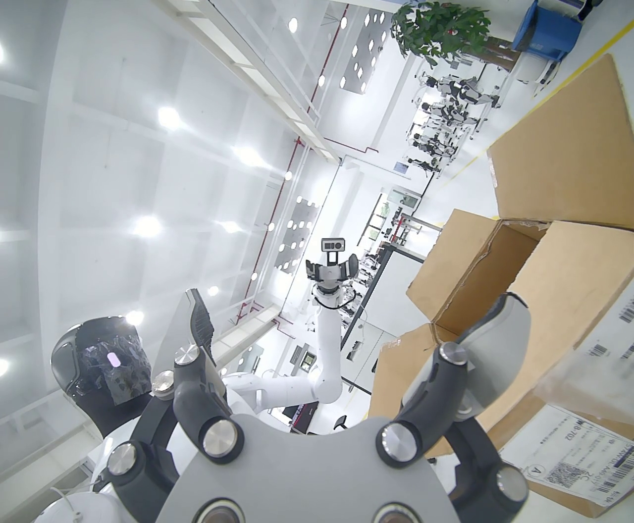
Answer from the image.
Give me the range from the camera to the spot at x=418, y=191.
17.2 ft.

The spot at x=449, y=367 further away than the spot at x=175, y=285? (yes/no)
No.

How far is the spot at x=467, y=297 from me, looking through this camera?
1.5 ft.

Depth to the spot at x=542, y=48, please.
6.7 ft.

